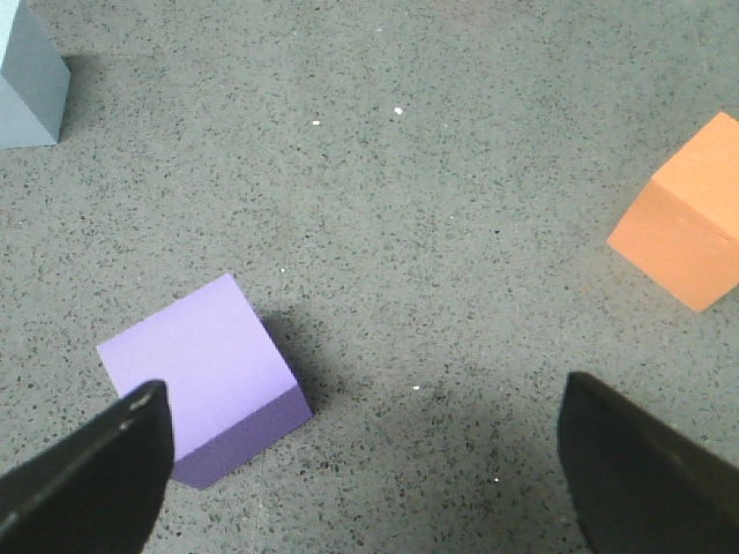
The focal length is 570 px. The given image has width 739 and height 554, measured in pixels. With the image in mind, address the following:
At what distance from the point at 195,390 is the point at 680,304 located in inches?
9.69

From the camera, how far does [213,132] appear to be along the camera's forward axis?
0.358m

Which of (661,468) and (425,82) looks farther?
(425,82)

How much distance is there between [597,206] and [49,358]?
1.012 ft

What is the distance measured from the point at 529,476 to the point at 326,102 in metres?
0.249

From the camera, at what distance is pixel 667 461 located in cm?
8.2

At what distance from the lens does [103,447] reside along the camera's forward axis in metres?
0.087

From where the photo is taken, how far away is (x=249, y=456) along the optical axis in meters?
0.264

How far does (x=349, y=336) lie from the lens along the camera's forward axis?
0.970ft

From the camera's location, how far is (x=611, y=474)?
0.096 metres

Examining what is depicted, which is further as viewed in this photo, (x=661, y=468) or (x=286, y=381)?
(x=286, y=381)

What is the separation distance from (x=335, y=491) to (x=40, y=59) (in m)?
0.301

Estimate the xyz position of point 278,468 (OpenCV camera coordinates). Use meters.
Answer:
(-0.041, 0.096, 0.267)

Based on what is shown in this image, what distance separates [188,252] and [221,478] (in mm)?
124

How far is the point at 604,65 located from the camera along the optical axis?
0.380 meters

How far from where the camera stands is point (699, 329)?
0.295 m

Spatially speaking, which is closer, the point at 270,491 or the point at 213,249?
the point at 270,491

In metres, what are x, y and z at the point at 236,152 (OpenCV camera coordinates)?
(-0.080, -0.068, 0.350)

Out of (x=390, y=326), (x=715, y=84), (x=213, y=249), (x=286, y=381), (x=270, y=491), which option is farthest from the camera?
(x=715, y=84)

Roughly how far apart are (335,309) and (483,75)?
19.1cm

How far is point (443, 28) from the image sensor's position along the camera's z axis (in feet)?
1.303

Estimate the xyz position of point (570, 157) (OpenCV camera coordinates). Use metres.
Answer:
(0.124, -0.064, 0.345)

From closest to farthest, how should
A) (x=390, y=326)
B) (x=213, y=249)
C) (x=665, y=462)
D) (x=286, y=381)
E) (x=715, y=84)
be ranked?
1. (x=665, y=462)
2. (x=286, y=381)
3. (x=390, y=326)
4. (x=213, y=249)
5. (x=715, y=84)
